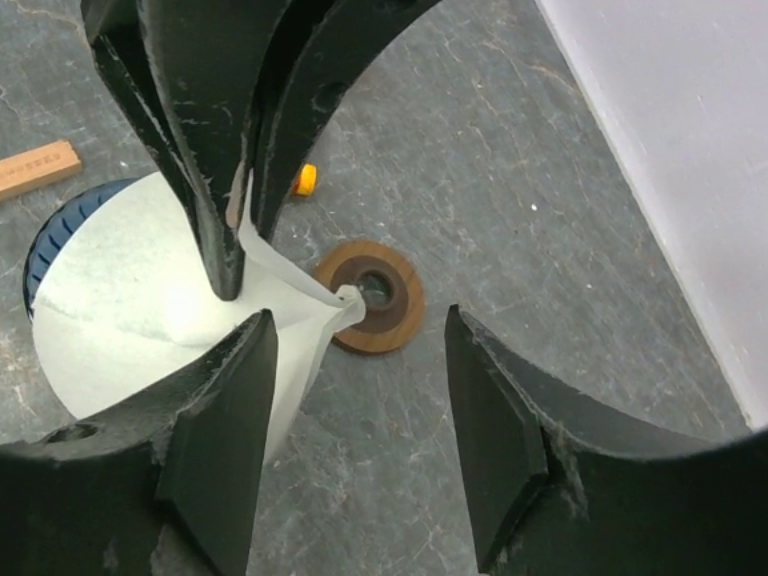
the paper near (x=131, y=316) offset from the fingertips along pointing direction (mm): 19
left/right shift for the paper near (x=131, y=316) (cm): left by 7.3
